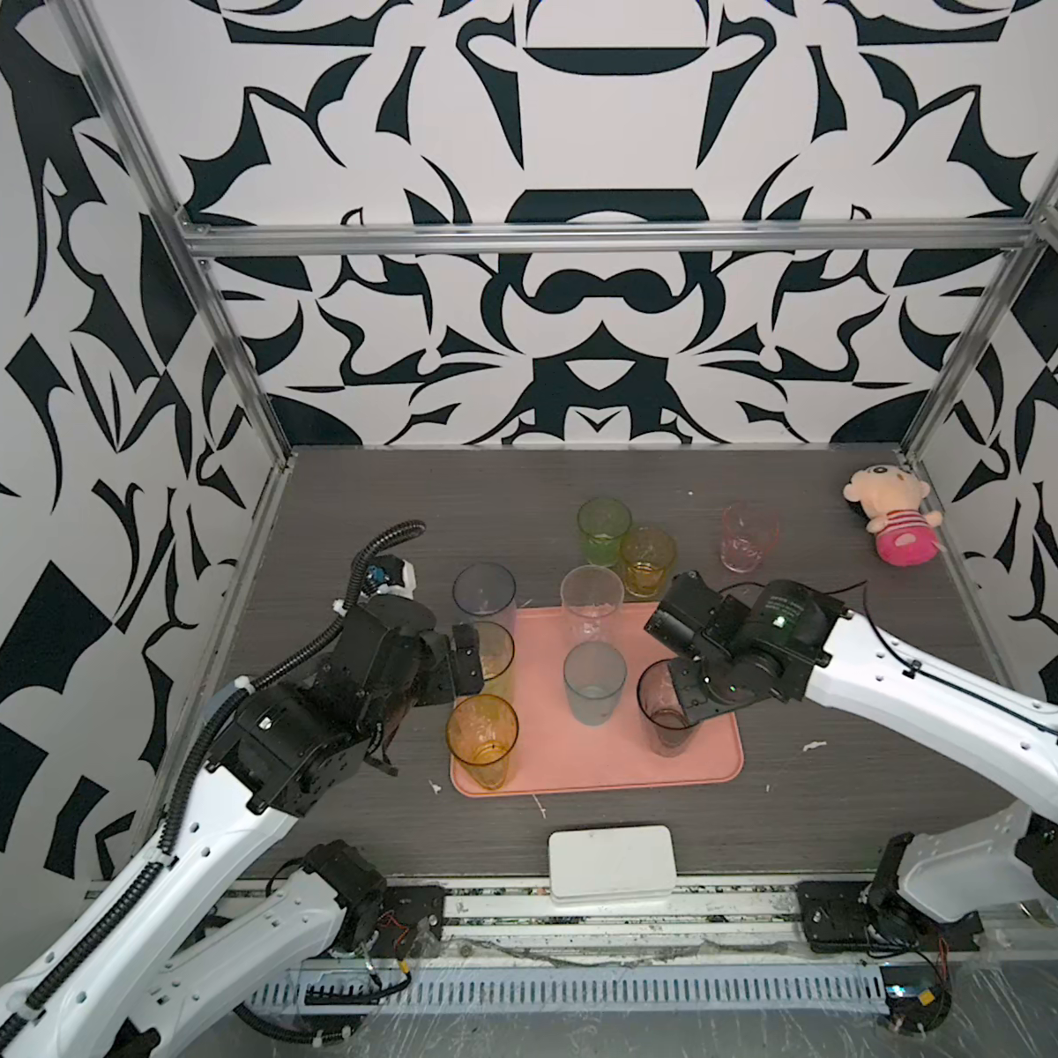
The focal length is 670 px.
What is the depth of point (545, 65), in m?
0.80
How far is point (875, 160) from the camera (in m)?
0.90
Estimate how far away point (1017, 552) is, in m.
1.01
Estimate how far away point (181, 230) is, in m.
0.93
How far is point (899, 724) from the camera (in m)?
0.48
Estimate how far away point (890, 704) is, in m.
0.48
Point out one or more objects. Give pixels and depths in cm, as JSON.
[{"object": "green small glass", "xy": [604, 526], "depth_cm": 108.9}, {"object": "amber tall glass", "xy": [489, 724], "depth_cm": 79.1}, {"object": "blue-purple glass", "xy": [483, 590], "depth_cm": 88.0}, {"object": "white cable duct", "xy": [667, 987], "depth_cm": 71.8}, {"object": "pink plush doll", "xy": [892, 500], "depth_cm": 107.9}, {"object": "yellow short glass", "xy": [647, 552], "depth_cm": 104.1}]
